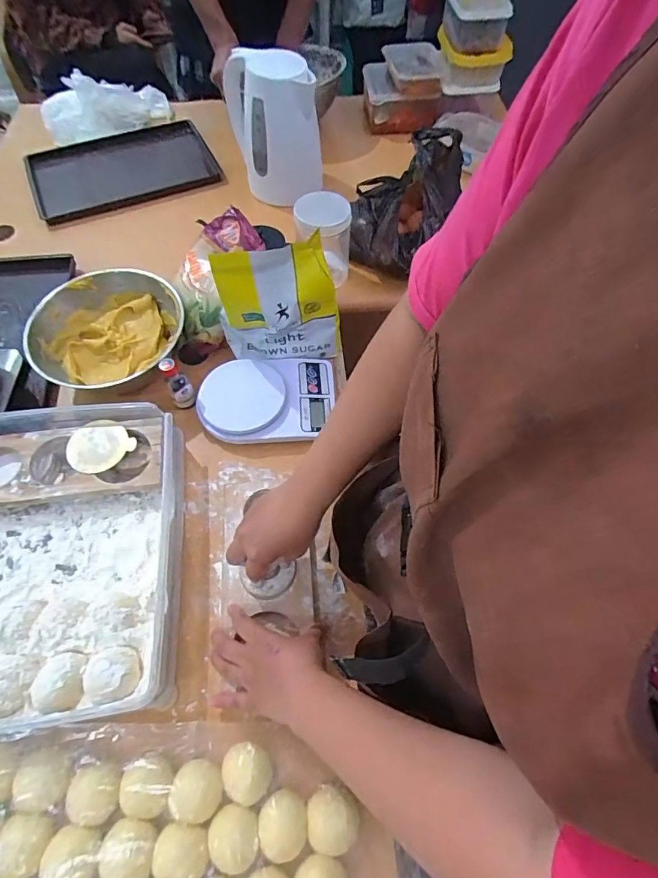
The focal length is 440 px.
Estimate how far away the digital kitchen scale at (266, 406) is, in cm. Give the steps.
Endpoints: (195, 403), (336, 399)
Actual span ≈ 20.6 cm
Span in pixels = √((336 − 195)² + (403 − 399)²) = 141 px
Depth = focal length × actual span / span in pixels = 440 × 20.6 / 141 = 64.3 cm
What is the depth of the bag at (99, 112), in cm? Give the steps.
Endpoints: (42, 119), (163, 93)
Actual span ≈ 28.4 cm
Span in pixels = √((163 − 42)² + (119 − 93)²) = 124 px
Depth = focal length × actual span / span in pixels = 440 × 28.4 / 124 = 100.8 cm
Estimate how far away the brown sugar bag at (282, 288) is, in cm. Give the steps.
Endpoints: (310, 237), (334, 358)
Actual span ≈ 17.5 cm
Span in pixels = √((334 − 310)² + (358 − 237)²) = 123 px
Depth = focal length × actual span / span in pixels = 440 × 17.5 / 123 = 62.6 cm
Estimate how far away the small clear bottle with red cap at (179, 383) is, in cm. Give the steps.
Endpoints: (166, 357), (189, 408)
Actual span ≈ 8.0 cm
Span in pixels = √((189 − 166)² + (408 − 357)²) = 56 px
Depth = focal length × actual span / span in pixels = 440 × 8.0 / 56 = 62.9 cm
